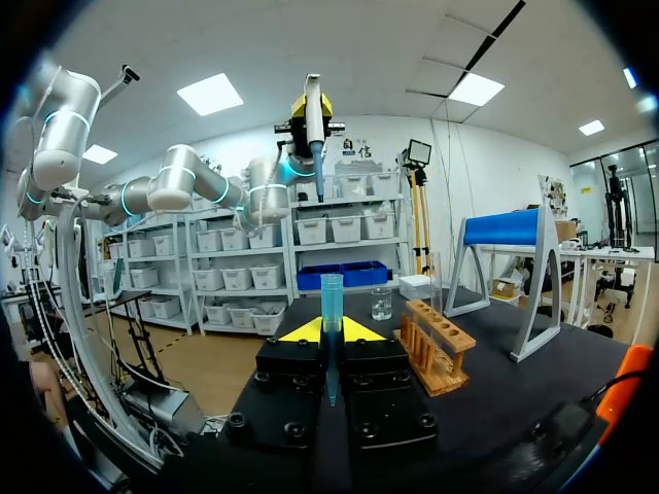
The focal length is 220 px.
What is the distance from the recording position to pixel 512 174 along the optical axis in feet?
8.601

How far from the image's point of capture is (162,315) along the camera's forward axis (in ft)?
6.837

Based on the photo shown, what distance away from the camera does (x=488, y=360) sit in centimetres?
27.4

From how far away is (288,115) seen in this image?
2469 mm

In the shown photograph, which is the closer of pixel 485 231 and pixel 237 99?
pixel 485 231

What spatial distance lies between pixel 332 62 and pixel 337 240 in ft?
5.695

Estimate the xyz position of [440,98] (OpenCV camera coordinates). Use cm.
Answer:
(133.8, -179.6, 206.3)

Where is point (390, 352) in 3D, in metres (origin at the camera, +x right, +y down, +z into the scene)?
(0.024, 0.048, 0.082)

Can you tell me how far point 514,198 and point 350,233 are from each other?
2.971 metres

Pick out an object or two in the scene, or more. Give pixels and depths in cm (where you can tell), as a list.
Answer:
- beaker [382,301]
- rack [439,351]: 33.3 cm

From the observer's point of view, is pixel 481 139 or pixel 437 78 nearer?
pixel 437 78

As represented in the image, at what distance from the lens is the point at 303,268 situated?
2525mm

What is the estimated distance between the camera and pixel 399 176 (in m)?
2.062

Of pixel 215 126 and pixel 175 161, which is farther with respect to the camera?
pixel 215 126

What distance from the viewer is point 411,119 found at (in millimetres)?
2598

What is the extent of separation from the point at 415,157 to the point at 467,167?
4.907ft

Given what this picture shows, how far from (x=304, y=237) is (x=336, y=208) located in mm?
617

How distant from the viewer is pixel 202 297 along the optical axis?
7.357ft
